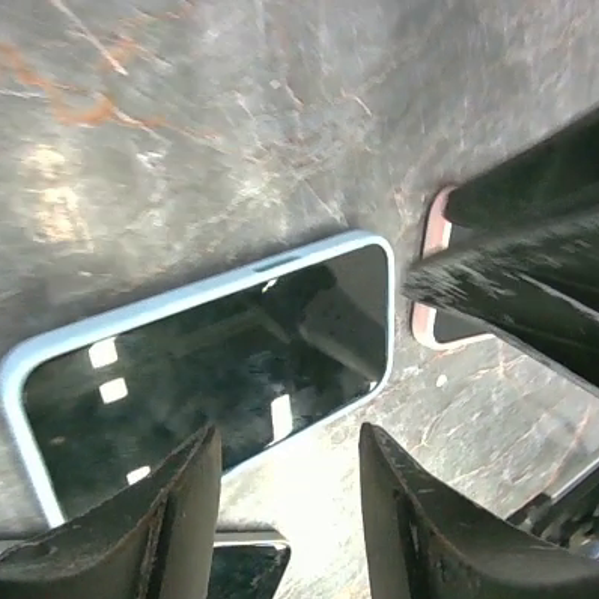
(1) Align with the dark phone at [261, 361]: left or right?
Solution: Left
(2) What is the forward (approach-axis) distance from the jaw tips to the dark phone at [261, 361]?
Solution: 5.7 cm
